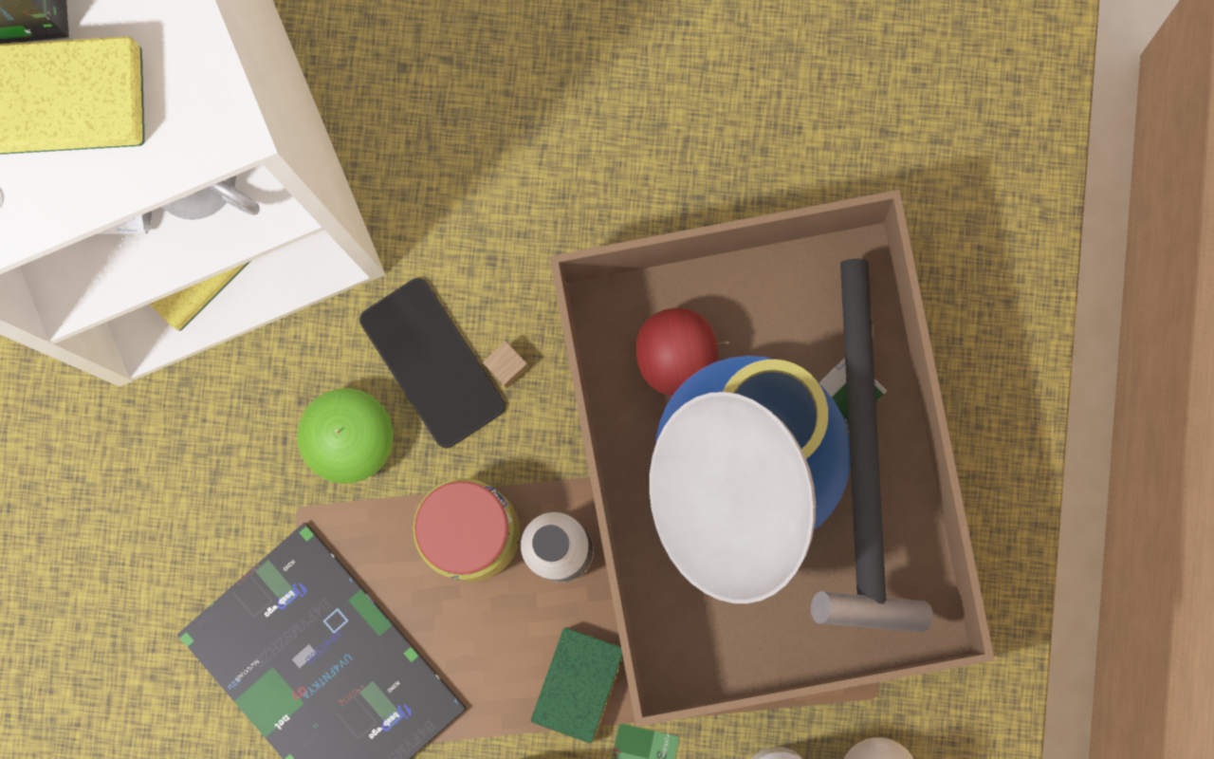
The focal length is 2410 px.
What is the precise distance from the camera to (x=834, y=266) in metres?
2.145

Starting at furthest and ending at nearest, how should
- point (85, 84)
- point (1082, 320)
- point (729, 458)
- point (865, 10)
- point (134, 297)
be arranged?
point (1082, 320), point (865, 10), point (729, 458), point (134, 297), point (85, 84)

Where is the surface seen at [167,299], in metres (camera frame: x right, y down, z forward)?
(-0.388, -0.071, 2.133)

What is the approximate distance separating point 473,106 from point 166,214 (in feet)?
1.240

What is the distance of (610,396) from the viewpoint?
7.025ft

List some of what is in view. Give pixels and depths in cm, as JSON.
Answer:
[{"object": "bottle", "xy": [557, 547], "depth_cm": 197.5}, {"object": "hammer", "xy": [865, 479], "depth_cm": 204.7}]

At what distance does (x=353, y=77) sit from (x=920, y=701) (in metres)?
0.753

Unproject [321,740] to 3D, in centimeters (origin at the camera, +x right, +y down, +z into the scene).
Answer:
(-25.0, 31.5, 210.9)

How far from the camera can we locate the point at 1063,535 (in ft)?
8.997

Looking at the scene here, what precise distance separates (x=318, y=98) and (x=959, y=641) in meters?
0.751

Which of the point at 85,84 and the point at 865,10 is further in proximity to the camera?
the point at 865,10

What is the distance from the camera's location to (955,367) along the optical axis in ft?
6.998

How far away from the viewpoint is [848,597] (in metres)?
2.007

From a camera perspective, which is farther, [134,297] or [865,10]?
[865,10]

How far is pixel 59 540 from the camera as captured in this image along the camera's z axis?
215.2 cm

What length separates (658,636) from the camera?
2116 mm

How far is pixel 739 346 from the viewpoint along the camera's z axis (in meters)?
2.141

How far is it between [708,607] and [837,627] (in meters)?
0.115
